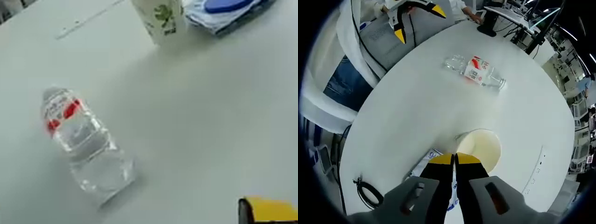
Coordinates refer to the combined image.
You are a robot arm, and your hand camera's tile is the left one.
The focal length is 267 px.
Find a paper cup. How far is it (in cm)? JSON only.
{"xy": [161, 10], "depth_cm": 32.2}
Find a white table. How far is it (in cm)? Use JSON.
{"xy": [236, 101], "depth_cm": 25.0}
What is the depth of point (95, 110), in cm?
33.6
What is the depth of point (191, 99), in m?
0.281
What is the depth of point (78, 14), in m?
0.666
